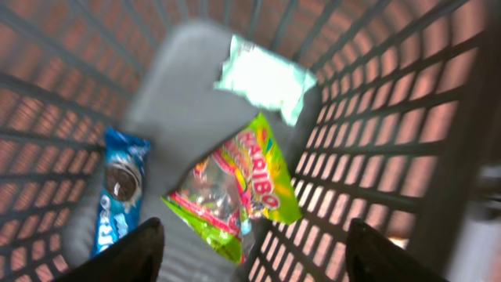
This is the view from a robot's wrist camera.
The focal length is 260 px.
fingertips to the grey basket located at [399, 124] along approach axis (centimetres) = 10.3
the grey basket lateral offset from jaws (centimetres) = right by 11.0
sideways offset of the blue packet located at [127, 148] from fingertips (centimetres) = left by 14.7
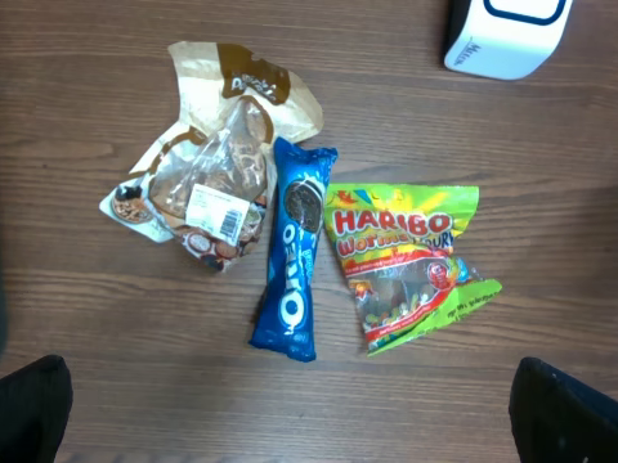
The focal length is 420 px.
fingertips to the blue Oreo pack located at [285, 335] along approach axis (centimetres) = 21.4
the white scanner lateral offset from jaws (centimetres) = right by 19.6
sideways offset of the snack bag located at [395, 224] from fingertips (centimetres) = right by 10.3
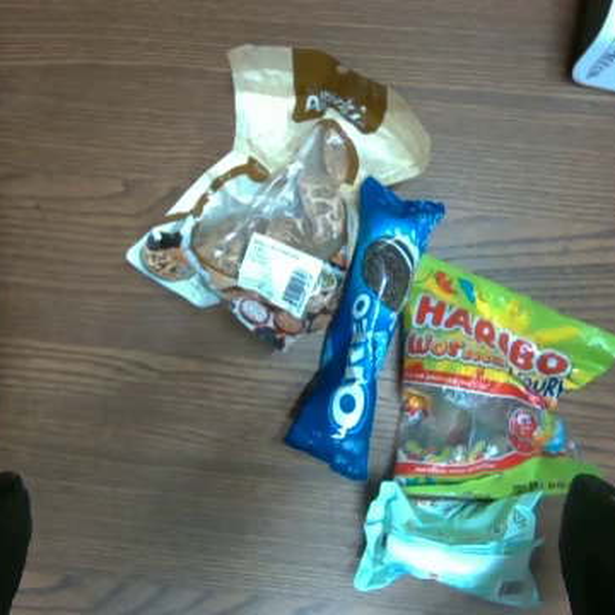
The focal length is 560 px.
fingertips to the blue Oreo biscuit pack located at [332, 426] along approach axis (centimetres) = 21.7
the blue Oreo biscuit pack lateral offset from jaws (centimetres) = right by 2.9
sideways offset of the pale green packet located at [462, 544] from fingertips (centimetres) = right by 10.8
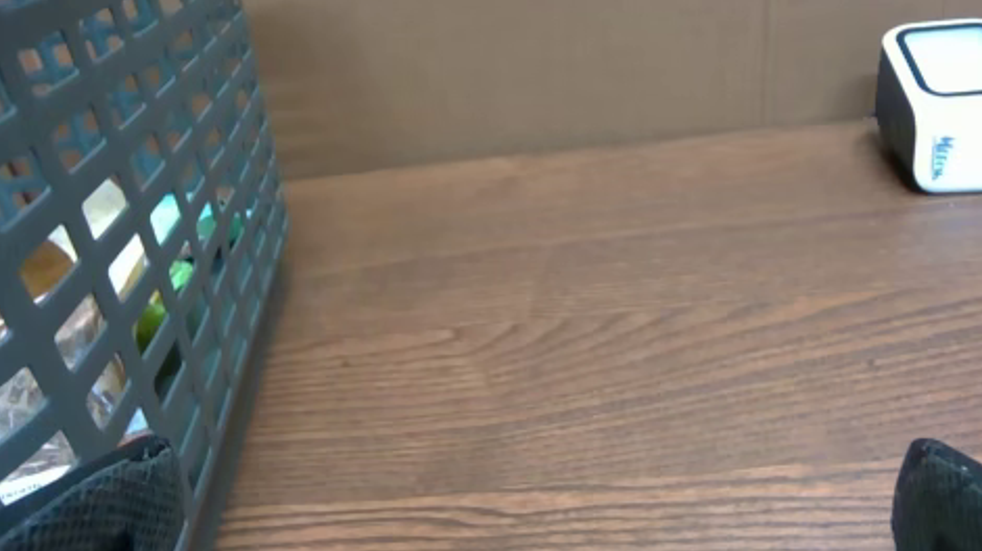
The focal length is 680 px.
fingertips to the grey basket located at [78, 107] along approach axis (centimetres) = 12.5
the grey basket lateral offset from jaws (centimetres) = left by 13.4
